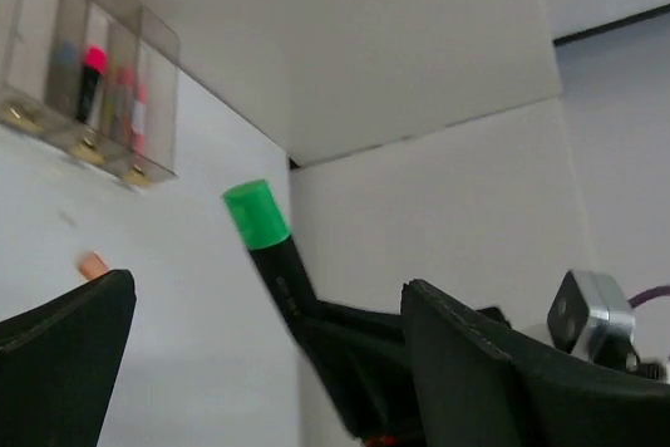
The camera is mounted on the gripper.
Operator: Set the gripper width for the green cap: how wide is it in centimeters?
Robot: 2 centimetres
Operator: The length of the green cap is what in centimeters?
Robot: 3 centimetres
